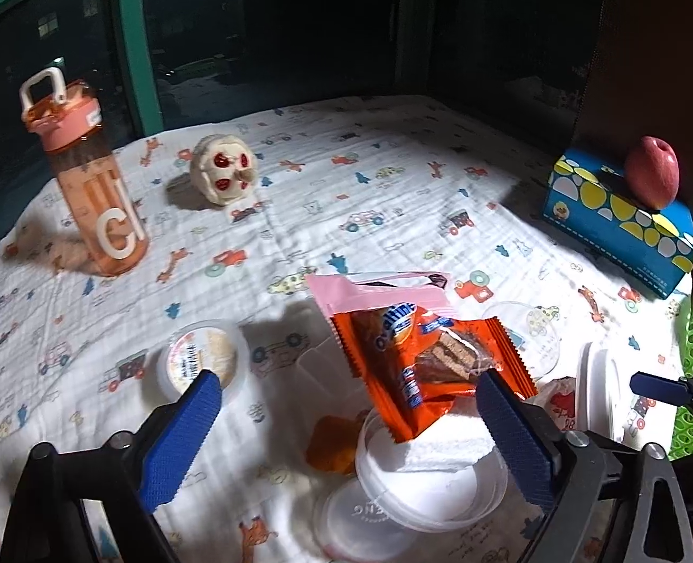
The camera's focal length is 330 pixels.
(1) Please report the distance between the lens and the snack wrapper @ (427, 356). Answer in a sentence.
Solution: The camera sees the snack wrapper @ (427, 356) at a depth of 166 mm.
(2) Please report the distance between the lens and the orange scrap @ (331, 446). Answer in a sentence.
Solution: The camera sees the orange scrap @ (331, 446) at a depth of 178 mm.
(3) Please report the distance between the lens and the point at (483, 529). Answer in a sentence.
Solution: The camera sees the point at (483, 529) at a depth of 148 mm.
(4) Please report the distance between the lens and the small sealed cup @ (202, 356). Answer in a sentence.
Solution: The camera sees the small sealed cup @ (202, 356) at a depth of 214 mm.
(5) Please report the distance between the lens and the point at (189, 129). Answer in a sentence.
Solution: The camera sees the point at (189, 129) at a depth of 460 mm.
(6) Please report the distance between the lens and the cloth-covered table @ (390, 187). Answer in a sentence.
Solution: The camera sees the cloth-covered table @ (390, 187) at a depth of 408 mm.
